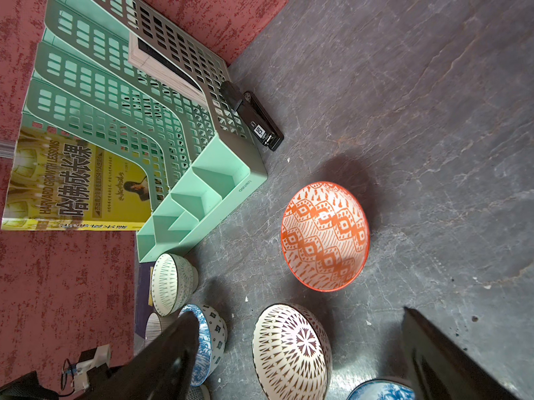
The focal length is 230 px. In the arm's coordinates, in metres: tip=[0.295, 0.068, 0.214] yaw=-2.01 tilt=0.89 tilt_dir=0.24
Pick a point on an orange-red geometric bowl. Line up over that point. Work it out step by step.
Orange-red geometric bowl: pixel (325, 227)
Where the gripper would land: (408, 272)
Gap right in the image ≈ -0.097 m
Gap up in the image ≈ 0.049 m
Image right, in the arm's axes = (cos(yaw), sin(yaw)) = (cos(-2.01), sin(-2.01)) = (-0.425, -0.905)
Image up, in the arm's axes = (-sin(yaw), cos(yaw)) = (0.905, -0.425)
Move = gap right * image right + gap up * image up = -0.097 * (-0.425, -0.905) + 0.049 * (0.905, -0.425) = (0.086, 0.067) m
New position = tip + move = (0.295, 0.068) + (0.086, 0.067) = (0.381, 0.135) m
Length of the move = sqrt(0.086^2 + 0.067^2) = 0.109 m
Already lined up (within 0.02 m)? 0.109 >= 0.02, so no
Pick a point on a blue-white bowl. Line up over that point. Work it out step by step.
Blue-white bowl: pixel (383, 385)
Where the gripper would land: (408, 272)
Gap right in the image ≈ -0.021 m
Gap up in the image ≈ -0.096 m
Image right, in the arm's axes = (cos(yaw), sin(yaw)) = (cos(-2.01), sin(-2.01)) = (-0.425, -0.905)
Image up, in the arm's axes = (-sin(yaw), cos(yaw)) = (0.905, -0.425)
Move = gap right * image right + gap up * image up = -0.021 * (-0.425, -0.905) + (-0.096) * (0.905, -0.425) = (-0.078, 0.060) m
New position = tip + move = (0.295, 0.068) + (-0.078, 0.060) = (0.217, 0.128) m
Length of the move = sqrt((-0.078)^2 + 0.060^2) = 0.098 m
Already lined up (within 0.02 m)? 0.098 >= 0.02, so no
